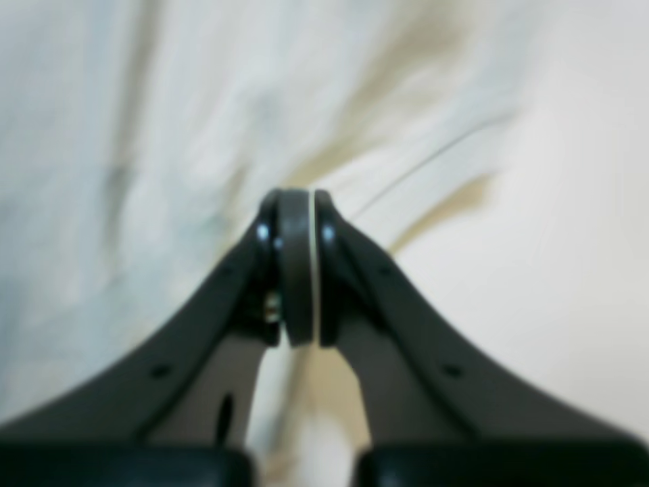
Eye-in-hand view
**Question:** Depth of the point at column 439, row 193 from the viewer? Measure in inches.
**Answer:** Close to 6.5 inches.

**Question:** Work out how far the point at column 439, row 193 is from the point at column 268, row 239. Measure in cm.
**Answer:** Looks like 9.9 centimeters.

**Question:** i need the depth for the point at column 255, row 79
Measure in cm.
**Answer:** Looks like 15.4 centimeters.

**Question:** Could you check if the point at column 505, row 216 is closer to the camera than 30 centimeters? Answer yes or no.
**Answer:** yes

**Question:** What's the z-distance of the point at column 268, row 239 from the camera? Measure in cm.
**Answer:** 9.4 centimeters or so.

